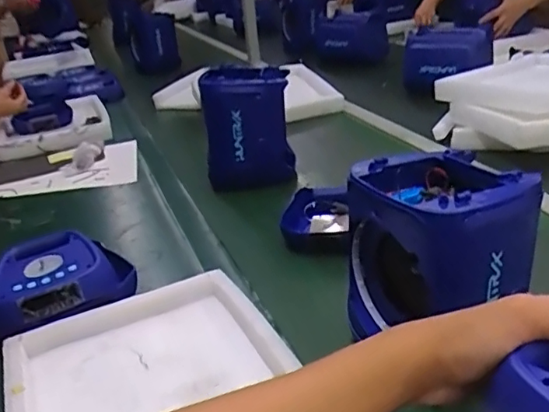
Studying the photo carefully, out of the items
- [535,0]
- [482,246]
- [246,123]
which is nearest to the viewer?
[482,246]

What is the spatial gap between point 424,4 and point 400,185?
2.186 meters

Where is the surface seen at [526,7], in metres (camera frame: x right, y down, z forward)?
(0.900, -0.709, 2.042)

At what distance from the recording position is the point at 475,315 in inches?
14.05

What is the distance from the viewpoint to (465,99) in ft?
4.382

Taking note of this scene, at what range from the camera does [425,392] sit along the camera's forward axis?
0.363 meters

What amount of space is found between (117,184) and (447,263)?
0.854m

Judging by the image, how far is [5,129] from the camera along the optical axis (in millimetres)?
1536

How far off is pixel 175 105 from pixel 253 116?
0.785 m

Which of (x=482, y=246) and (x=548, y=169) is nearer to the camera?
(x=482, y=246)

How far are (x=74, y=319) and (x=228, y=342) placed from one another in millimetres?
194

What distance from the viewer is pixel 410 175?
64.4cm

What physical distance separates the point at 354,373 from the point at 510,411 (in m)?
0.091

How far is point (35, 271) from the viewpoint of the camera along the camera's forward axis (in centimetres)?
76.3

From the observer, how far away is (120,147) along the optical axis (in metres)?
1.439

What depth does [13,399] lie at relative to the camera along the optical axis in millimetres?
587

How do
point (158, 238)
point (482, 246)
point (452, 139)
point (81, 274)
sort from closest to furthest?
point (482, 246) < point (81, 274) < point (158, 238) < point (452, 139)

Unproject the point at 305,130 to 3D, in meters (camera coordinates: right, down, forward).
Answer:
(0.086, -0.206, 1.555)

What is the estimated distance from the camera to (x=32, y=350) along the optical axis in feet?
2.253

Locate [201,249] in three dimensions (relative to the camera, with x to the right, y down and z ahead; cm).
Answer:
(-12.3, 7.2, 95.4)

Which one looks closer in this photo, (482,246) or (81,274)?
(482,246)

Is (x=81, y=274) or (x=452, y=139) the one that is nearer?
(x=81, y=274)

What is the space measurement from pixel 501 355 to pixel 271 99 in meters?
0.839
